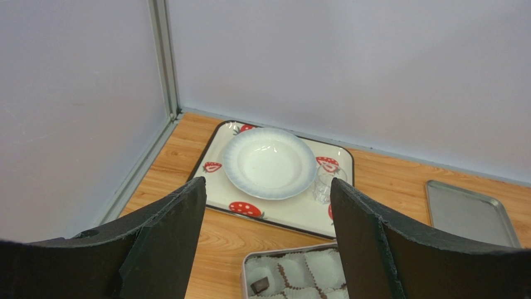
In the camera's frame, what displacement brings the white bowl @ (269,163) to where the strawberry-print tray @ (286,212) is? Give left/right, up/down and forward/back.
36 millimeters right, 98 millimeters down and 68 millimeters back
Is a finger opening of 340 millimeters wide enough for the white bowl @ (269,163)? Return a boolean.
true
